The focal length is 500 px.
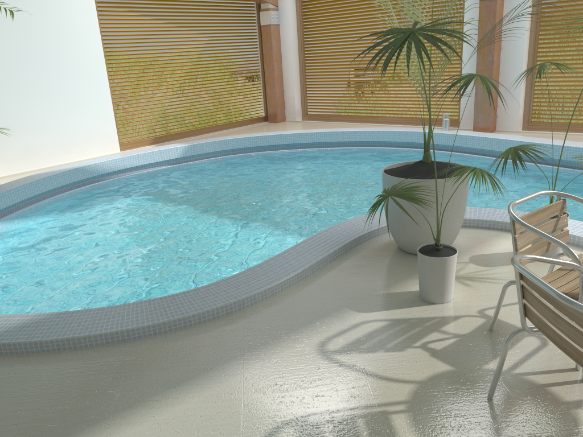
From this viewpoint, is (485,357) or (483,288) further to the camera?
(483,288)

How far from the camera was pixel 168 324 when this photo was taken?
306 cm

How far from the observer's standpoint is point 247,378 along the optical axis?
2593 millimetres

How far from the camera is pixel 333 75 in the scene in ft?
37.8

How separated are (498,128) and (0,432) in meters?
8.76

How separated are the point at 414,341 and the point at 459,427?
68 cm

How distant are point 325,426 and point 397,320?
3.29 ft

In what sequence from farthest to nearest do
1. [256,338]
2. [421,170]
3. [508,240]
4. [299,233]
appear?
[299,233] → [508,240] → [421,170] → [256,338]

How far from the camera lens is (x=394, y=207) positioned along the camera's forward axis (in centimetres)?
384

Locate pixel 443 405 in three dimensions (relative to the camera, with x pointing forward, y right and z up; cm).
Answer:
(231, 69, -85)

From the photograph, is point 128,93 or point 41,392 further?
point 128,93

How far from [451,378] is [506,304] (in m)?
0.90

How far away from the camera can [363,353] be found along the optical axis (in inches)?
108

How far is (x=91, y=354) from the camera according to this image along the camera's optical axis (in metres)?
2.90

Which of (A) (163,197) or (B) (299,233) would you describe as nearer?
(B) (299,233)

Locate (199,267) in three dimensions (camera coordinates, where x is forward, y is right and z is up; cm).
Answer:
(467, -85, -45)

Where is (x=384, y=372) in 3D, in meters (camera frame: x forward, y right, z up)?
(2.57, 0.47, -0.78)

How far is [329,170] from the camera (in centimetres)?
808

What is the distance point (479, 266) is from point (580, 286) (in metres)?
1.33

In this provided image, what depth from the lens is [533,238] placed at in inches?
108

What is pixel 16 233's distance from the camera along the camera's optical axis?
19.6ft

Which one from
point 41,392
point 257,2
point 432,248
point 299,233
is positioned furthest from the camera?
point 257,2

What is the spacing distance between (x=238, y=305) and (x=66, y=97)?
667cm
